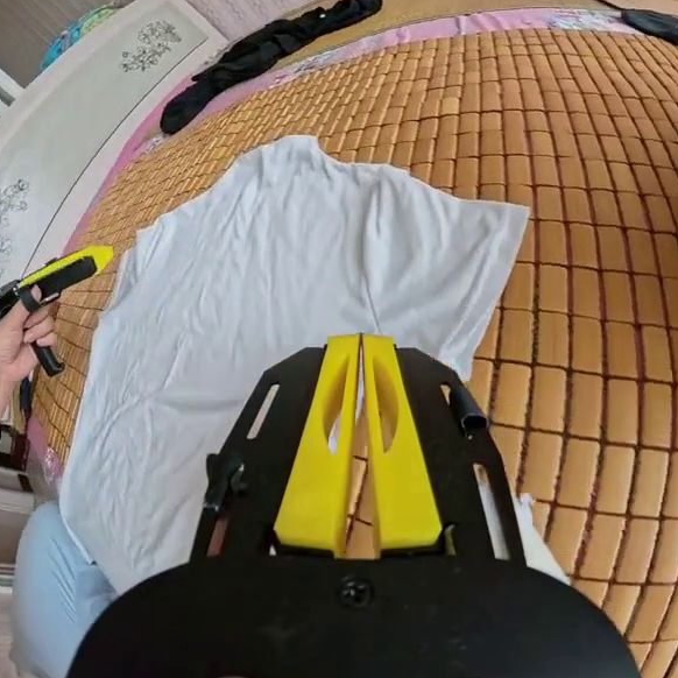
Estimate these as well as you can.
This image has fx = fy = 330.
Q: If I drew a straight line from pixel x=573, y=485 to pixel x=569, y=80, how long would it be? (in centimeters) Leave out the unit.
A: 39.8
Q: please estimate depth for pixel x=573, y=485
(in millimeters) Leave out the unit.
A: 140
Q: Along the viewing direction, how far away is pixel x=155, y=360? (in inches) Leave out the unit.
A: 13.7
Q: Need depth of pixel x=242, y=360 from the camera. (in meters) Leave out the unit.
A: 0.285
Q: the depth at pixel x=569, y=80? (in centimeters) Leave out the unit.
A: 23.5
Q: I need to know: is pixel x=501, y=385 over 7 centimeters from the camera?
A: yes
